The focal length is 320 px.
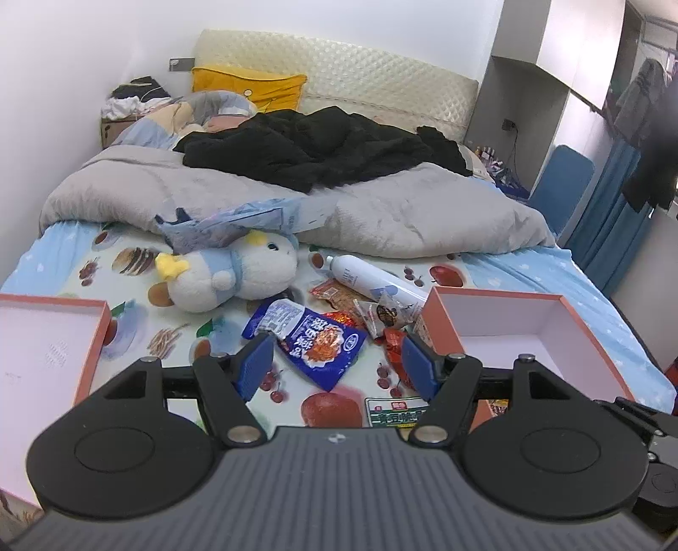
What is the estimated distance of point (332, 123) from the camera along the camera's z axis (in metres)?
0.90

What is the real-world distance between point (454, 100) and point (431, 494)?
2.25 meters

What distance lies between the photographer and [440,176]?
0.97 metres

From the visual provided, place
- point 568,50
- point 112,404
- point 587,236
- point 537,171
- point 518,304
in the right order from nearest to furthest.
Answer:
point 112,404 → point 518,304 → point 568,50 → point 537,171 → point 587,236

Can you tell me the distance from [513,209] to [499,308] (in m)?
0.47

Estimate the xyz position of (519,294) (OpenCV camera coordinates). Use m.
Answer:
(0.345, 0.054, 0.534)

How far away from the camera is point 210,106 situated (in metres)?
1.21

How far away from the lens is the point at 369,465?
52 millimetres

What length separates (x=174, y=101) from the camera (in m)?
1.20

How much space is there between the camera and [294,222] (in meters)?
0.55

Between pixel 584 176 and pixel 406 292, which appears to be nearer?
pixel 406 292

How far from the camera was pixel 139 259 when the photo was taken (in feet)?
1.83

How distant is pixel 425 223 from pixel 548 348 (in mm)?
426

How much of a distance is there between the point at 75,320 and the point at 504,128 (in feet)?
8.39

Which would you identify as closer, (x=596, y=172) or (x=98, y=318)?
(x=98, y=318)

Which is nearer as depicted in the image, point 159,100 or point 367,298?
point 367,298

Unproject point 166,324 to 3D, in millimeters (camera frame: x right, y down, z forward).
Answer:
(-278, 94, 455)

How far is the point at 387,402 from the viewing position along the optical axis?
0.43 meters

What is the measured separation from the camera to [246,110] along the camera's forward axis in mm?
1277

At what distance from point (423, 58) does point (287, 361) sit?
6.679ft

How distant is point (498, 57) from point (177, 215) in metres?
2.18

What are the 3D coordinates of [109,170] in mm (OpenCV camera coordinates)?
(-599, -251, 647)

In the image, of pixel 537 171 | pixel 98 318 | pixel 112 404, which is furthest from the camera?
pixel 537 171
